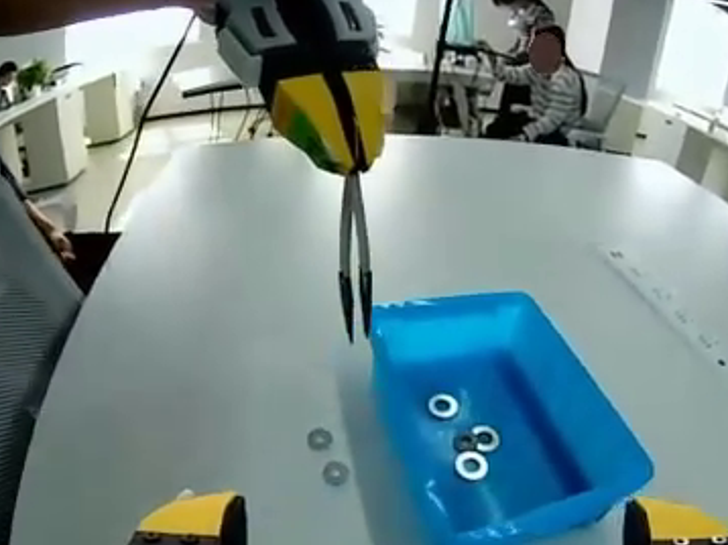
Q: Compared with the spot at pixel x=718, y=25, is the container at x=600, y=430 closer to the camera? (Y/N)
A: Y
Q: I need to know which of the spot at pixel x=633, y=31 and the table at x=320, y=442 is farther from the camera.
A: The spot at pixel x=633, y=31 is further away.
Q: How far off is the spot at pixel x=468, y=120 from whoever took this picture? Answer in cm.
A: 235.7 cm from the camera.
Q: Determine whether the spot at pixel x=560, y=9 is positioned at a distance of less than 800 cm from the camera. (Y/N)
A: Y
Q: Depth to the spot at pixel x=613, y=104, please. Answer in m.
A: Maybe 1.969 m.
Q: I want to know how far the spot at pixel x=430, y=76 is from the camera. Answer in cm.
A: That's 205.1 cm.
